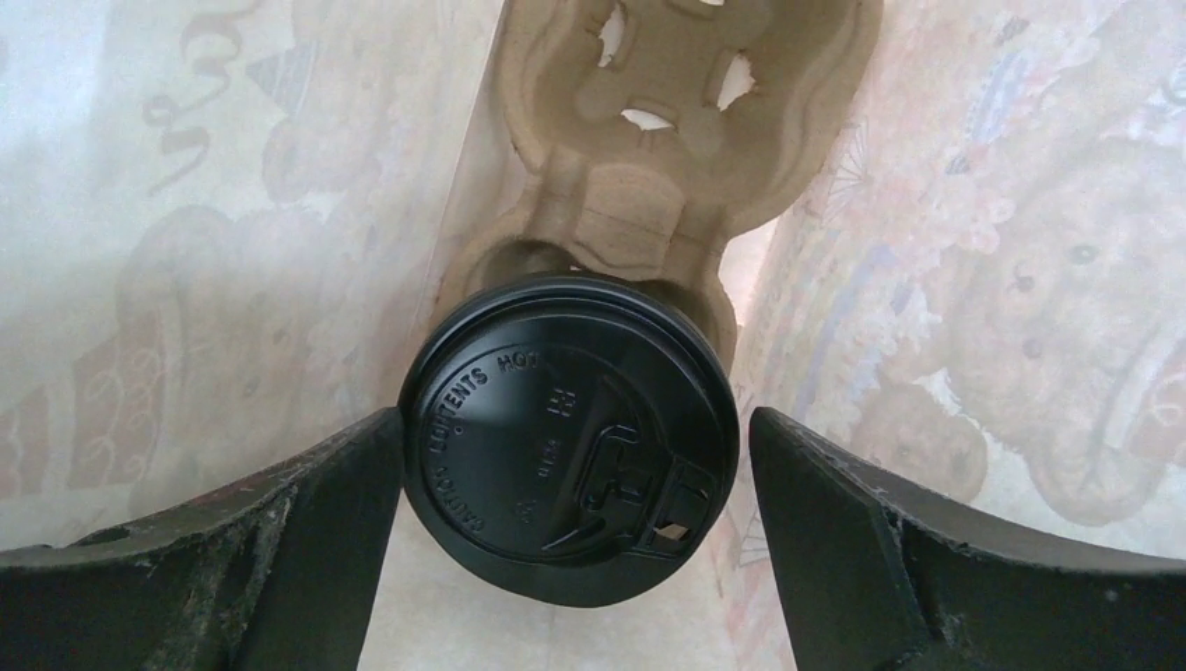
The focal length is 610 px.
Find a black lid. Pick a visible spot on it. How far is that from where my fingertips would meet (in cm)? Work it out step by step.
Where the fingertips would meet: pixel (577, 423), depth ≈ 14.9 cm
Black lid: pixel (565, 401), depth ≈ 14.0 cm
Forward = object depth − fingertip depth = 14.0 − 14.9 = -0.9 cm
Right of the fingertips ≈ -0.2 cm
Down from the fingertips ≈ -0.6 cm
Distance = √(forward² + right² + down²) = √((-0.9)² + (-0.2)² + (-0.6)²) = 1.1 cm
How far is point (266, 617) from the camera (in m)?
0.08
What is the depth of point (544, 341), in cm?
13.7
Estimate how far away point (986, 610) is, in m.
0.06
